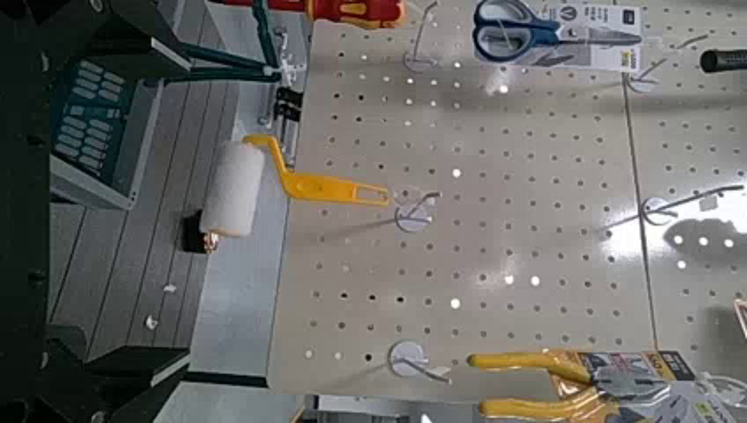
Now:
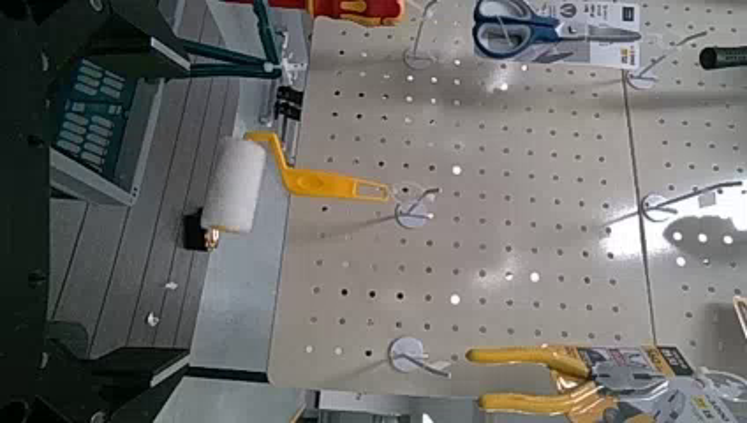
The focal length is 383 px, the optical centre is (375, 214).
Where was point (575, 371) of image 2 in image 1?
[576, 376]
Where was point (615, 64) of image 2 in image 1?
[616, 67]
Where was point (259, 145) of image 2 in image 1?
[259, 149]
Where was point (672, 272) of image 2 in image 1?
[672, 275]
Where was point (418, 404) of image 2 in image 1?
[418, 407]
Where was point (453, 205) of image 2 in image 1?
[453, 208]
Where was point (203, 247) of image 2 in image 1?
[202, 250]
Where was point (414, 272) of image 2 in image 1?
[415, 276]
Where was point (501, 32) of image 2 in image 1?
[501, 35]
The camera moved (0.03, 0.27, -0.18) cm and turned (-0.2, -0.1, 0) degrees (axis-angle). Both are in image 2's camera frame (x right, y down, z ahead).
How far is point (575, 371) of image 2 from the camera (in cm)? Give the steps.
In image 1: (576, 376)
Lens distortion: small
Without the rotation = (576, 376) rotated by (0.2, 0.1, 0) degrees = (577, 375)
Disparity in y = 375 - 371 = 4 px, too small to triangulate
Depth ~ 30.6 cm
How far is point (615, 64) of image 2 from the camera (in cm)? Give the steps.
In image 1: (616, 67)
Lens distortion: small
Without the rotation = (616, 67) rotated by (0.2, 0.1, 0) degrees = (617, 65)
Disparity in x = 617 - 615 = 2 px, too small to triangulate
Depth ~ 39.1 cm
